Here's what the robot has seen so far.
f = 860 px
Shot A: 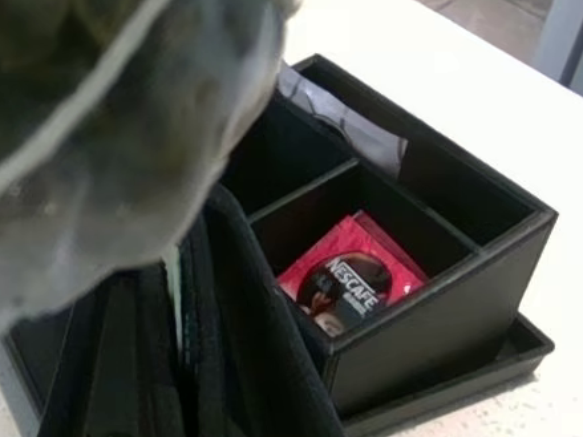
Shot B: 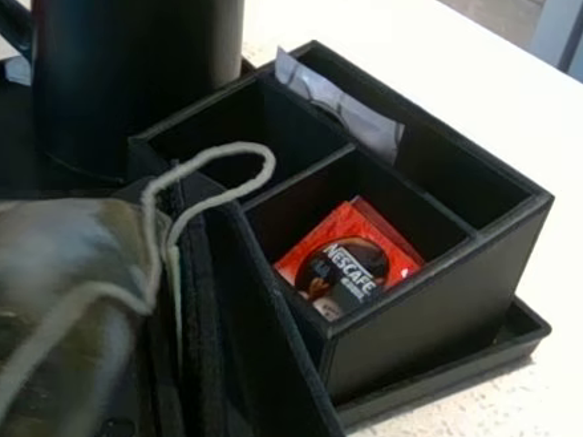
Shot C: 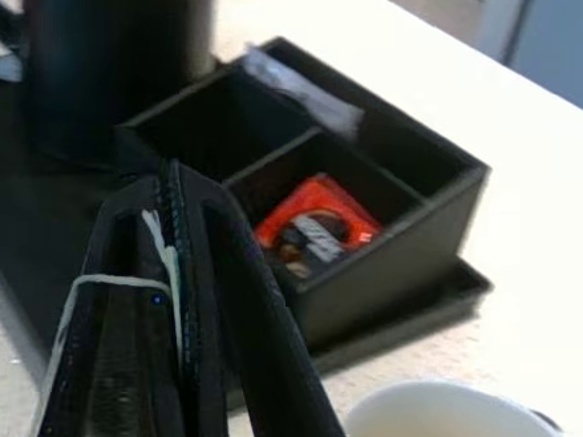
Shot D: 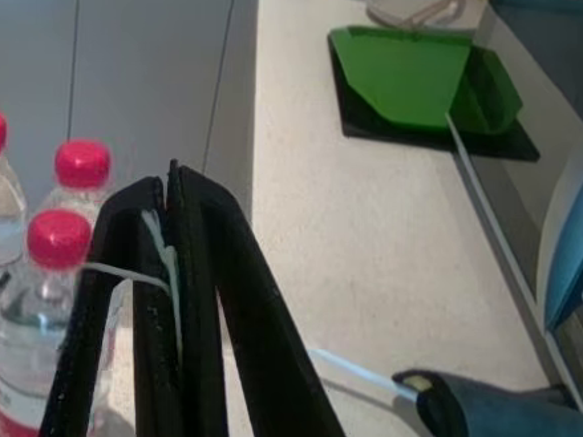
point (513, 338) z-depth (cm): 75
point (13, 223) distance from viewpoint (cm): 48
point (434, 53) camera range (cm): 119
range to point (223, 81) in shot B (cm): 52
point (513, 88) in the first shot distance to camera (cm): 68
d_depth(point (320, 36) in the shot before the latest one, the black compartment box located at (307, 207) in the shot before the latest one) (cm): 27
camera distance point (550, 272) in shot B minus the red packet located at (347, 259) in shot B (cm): 9
